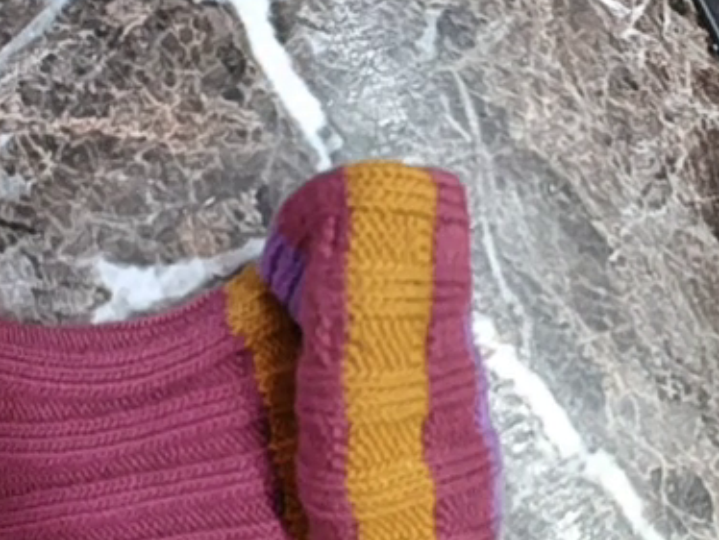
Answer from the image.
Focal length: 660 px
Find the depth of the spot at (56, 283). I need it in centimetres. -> 9.9 centimetres
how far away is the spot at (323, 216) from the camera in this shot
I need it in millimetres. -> 79 millimetres
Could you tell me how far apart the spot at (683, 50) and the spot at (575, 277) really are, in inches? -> 2.4 inches
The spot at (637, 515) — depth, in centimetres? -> 11.2 centimetres
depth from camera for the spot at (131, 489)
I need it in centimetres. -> 8.8 centimetres
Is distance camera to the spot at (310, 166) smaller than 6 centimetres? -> no
